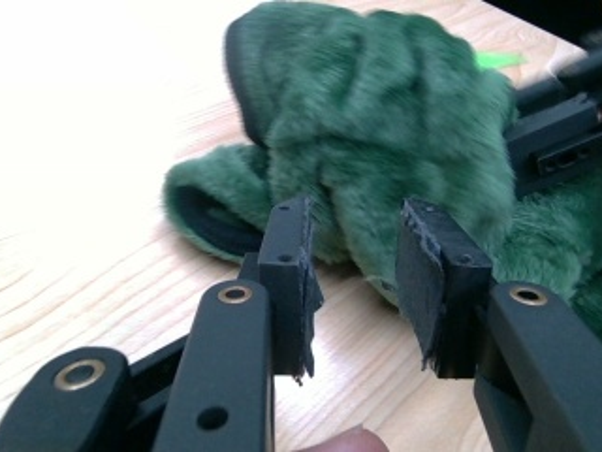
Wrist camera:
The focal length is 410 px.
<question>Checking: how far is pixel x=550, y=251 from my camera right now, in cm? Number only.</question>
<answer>13.6</answer>
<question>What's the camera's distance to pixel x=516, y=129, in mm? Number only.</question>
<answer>127</answer>
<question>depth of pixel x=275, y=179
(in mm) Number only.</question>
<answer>153</answer>
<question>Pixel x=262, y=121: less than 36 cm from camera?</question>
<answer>Yes.</answer>
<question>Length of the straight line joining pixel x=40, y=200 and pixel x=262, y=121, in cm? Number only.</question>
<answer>9.8</answer>
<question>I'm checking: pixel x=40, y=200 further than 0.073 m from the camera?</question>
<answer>Yes.</answer>
